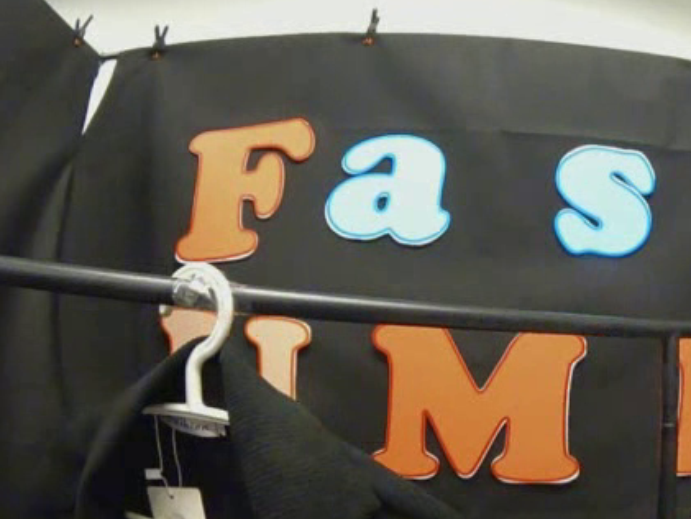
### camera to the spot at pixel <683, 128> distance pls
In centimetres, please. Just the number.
92.8

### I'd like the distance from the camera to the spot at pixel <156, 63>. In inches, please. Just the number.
49.3

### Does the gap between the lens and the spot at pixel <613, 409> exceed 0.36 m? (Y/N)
Y

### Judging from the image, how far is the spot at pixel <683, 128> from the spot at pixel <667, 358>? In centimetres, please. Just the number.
77.8

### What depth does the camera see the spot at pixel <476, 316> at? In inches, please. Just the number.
14.8

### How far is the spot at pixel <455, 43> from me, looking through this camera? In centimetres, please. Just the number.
109.6

